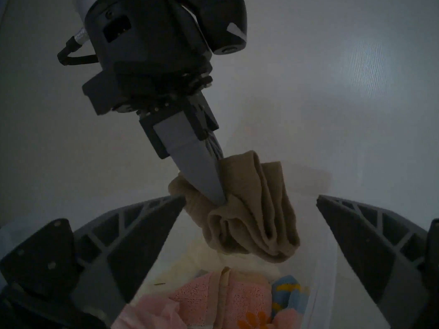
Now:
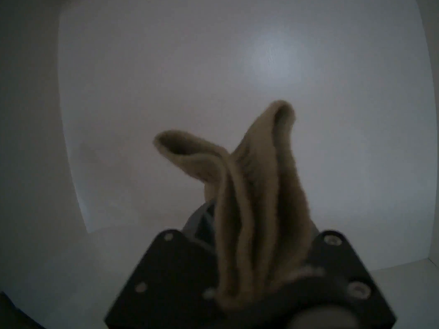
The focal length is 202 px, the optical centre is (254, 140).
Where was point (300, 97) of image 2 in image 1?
[423, 110]
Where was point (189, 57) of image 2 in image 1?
[328, 46]
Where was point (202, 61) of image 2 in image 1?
[339, 52]
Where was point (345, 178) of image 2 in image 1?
out of view
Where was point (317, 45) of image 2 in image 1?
out of view
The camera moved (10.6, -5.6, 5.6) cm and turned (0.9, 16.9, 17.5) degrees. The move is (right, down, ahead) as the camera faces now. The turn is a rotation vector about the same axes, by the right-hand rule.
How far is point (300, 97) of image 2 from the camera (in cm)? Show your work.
Same point in image 1: (423, 110)
Lens distortion: too large to triangulate
Estimated depth ≈ 42.4 cm
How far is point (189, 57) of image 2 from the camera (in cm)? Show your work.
Same point in image 1: (328, 46)
Lens distortion: too large to triangulate
Estimated depth ≈ 43.8 cm
